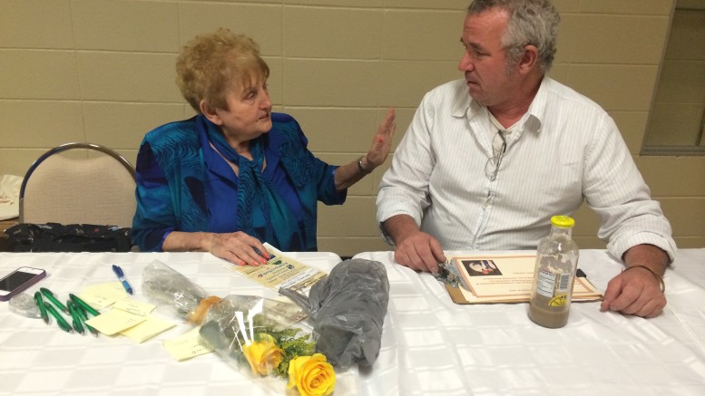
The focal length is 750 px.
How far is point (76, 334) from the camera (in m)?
1.163
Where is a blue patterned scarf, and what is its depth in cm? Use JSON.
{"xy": [258, 196], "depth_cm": 164.7}
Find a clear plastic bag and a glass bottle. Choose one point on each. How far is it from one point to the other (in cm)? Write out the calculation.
Clear plastic bag: pixel (257, 333), depth: about 110.3 cm
Glass bottle: pixel (554, 275), depth: about 117.0 cm
Gap in the image plane: about 46.5 cm
Depth gap = 117.0 - 110.3 = 6.7 cm
Straight-line distance = sqrt(gap in the image plane^2 + depth gap^2) = sqrt(46.5^2 + 6.7^2) = 47.0 cm
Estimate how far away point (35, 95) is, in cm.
229.7
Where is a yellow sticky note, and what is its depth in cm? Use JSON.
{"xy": [114, 321], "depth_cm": 118.9}
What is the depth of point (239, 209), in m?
1.618
